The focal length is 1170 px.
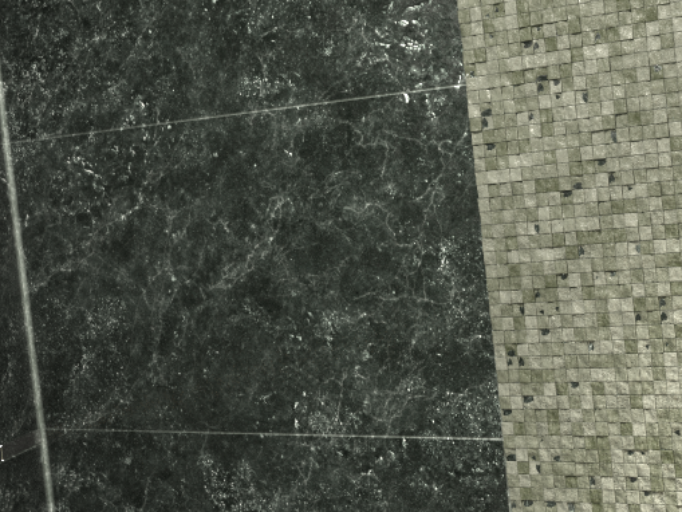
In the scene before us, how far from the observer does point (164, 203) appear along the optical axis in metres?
2.21

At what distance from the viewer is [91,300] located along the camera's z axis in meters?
2.35

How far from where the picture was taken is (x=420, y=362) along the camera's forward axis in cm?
190

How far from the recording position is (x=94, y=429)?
7.83 ft

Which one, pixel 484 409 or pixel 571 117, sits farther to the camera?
pixel 484 409

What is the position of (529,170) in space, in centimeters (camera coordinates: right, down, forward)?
(28, -13, 174)

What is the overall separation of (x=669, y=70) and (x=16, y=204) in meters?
1.37

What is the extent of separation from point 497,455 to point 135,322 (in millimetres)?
778

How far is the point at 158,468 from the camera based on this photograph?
2.29m

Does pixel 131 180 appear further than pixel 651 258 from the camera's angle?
Yes

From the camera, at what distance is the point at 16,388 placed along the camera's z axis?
2.41 metres

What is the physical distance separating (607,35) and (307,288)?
0.69m

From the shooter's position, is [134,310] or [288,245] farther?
[134,310]

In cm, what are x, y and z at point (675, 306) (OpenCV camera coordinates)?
(46, 7, 161)

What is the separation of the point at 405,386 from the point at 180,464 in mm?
533

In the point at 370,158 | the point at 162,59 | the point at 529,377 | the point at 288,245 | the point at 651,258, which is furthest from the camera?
the point at 162,59

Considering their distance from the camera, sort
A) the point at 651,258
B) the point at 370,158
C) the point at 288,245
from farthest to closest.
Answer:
the point at 288,245 > the point at 370,158 > the point at 651,258

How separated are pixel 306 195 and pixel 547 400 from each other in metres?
0.54

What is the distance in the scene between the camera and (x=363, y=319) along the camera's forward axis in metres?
1.96

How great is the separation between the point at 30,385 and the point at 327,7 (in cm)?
99

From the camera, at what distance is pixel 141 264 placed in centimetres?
226

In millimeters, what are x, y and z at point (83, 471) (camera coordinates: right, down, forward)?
(-471, 409, 2417)

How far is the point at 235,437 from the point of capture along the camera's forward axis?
217cm
